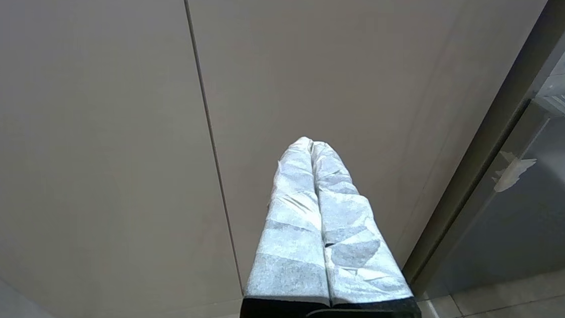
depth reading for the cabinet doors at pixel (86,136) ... 0.526 metres
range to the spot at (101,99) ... 0.487 metres
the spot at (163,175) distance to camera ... 0.606 metres
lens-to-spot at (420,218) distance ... 0.843 metres
